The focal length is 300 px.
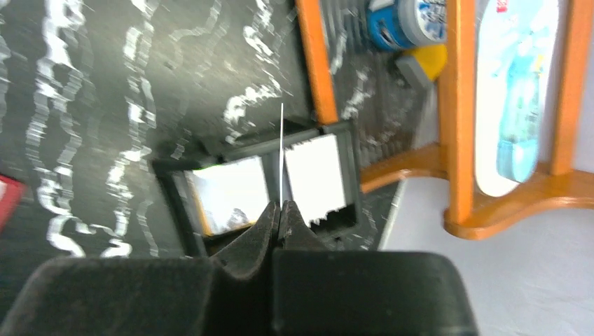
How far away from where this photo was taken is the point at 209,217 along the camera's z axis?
0.32 m

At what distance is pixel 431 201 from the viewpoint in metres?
0.42

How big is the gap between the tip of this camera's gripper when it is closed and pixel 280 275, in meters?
0.12

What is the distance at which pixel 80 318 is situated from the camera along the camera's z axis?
1.15 inches

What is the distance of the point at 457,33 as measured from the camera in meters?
0.20

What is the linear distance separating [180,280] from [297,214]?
3.48 inches

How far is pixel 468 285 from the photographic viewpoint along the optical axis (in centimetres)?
36.2

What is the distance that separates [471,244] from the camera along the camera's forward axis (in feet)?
1.20

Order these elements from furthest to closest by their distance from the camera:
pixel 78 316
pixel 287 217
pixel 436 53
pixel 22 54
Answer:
pixel 436 53
pixel 22 54
pixel 287 217
pixel 78 316

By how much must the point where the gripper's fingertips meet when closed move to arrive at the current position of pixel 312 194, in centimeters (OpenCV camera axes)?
(2.3, 0.6, 15.8)

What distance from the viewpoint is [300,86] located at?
32.9 centimetres

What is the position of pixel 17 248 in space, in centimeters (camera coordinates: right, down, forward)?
(-25.2, 7.0, 27.0)

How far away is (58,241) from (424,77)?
40.9 centimetres

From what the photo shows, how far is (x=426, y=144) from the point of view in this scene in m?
0.41

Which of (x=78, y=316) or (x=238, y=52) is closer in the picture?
(x=78, y=316)

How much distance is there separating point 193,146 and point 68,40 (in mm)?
130

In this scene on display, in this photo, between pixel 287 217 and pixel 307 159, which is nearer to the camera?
pixel 287 217

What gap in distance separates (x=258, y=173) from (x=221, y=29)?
0.15 meters

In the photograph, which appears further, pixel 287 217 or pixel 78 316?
pixel 287 217

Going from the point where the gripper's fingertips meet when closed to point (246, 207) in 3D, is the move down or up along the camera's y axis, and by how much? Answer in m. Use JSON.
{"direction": "down", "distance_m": 0.022}

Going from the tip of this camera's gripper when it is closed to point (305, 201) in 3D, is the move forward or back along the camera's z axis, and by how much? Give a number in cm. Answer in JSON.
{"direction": "forward", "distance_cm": 15.8}

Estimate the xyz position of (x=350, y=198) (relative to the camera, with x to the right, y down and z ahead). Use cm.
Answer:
(5.6, 2.9, 31.9)

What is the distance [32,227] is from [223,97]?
0.684 ft

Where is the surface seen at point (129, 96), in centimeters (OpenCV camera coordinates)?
(-15.1, -6.7, 27.1)

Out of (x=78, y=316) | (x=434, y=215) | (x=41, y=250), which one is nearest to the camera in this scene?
(x=78, y=316)

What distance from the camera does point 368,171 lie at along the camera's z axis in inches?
14.74

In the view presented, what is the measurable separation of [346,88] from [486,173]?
169 mm
